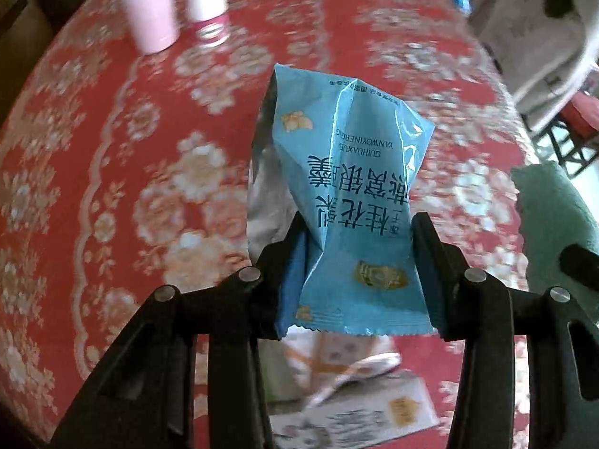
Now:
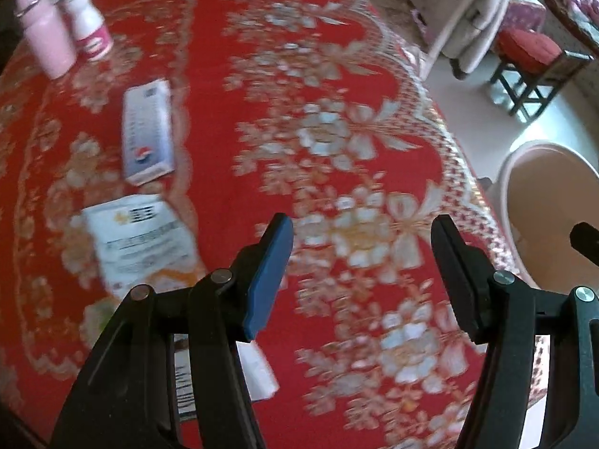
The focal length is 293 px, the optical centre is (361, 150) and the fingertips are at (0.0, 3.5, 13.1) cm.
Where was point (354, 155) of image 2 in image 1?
[496, 218]
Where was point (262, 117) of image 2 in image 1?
[422, 169]
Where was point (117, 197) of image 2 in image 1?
[247, 222]
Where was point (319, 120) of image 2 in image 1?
[469, 181]
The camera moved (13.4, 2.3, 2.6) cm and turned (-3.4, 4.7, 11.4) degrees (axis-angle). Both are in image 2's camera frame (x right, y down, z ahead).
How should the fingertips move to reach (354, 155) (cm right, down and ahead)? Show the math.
Same point in image 1: (496, 218)
Lens distortion: too large to triangulate
Depth ≈ 26.8 cm
Right of the camera = (x - centre x) · depth / focal length = (354 - 361) · 26.8 / 293 = -0.6 cm
Down from the camera = (y - centre y) · depth / focal length = (155 - 150) · 26.8 / 293 = 0.5 cm
From the fingertips = (right, down, depth) - fingertips = (-0.6, 0.5, 26.8) - (0.0, 3.5, 13.1) = (-0.6, -3.0, 13.7) cm
Between the fingers? no
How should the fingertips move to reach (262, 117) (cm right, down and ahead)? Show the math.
Same point in image 1: (422, 169)
Lens distortion: small
Without the rotation = (422, 169) rotated by (3.4, -4.7, -11.4) degrees = (398, 142)
Parallax in x = 398 - 262 = 136 px
Pixels from centre = 398 - 361 = 37 px
Depth = (focal length · move right - pixels from centre · move ahead) / parallax = (293 · 13.4 - 37 · 2.6) / 136 = (3926.2 - 96.2) / 136 = 3830 / 136 = 28.2 cm
Right of the camera ≈ -10.0 cm
Down from the camera ≈ -3.3 cm
From the fingertips = (right, down, depth) - fingertips = (-10.0, -3.3, 28.2) - (0.0, 3.5, 13.1) = (-10.0, -6.8, 15.1) cm
Between the fingers? no
